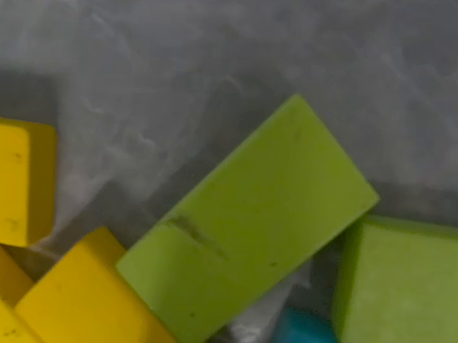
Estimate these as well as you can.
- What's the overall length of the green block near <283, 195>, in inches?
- Approx. 2.4 in
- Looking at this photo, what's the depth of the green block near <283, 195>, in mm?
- Approx. 90 mm
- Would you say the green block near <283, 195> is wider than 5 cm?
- No
